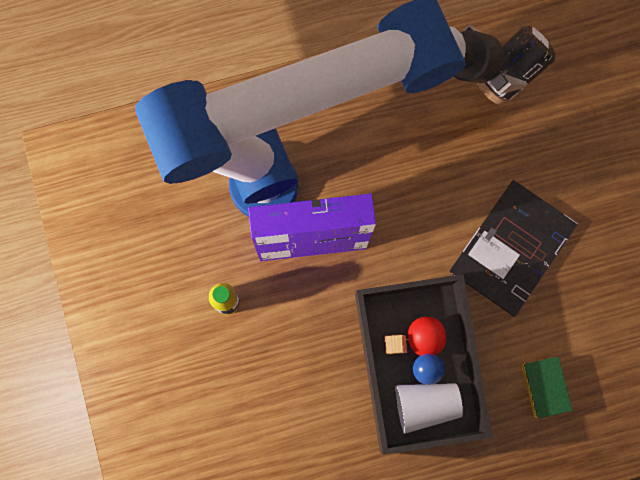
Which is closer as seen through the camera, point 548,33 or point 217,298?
point 217,298

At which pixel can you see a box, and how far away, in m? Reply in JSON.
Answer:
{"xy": [312, 227], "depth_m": 1.498}

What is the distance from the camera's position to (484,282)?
1747 millimetres

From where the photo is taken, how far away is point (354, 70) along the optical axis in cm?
132.8

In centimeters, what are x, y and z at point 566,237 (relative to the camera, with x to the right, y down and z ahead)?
(47.8, -0.5, 176.4)

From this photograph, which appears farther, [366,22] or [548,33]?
[366,22]

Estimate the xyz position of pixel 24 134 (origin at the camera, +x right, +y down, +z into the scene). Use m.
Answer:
(-0.583, -0.208, 1.796)

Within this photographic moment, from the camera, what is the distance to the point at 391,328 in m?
1.739

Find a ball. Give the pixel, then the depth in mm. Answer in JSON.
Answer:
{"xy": [428, 369], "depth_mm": 1638}

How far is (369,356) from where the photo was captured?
1659 millimetres

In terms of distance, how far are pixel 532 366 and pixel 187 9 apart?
1.541 meters

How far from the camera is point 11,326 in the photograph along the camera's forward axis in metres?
2.509

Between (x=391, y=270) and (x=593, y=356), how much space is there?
41.8cm

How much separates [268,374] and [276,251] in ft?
0.797

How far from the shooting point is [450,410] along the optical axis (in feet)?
5.387

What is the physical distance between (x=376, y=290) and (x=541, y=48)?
20.55 inches

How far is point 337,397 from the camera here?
1.720m

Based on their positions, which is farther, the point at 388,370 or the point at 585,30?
the point at 585,30

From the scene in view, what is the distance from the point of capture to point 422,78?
1378 mm
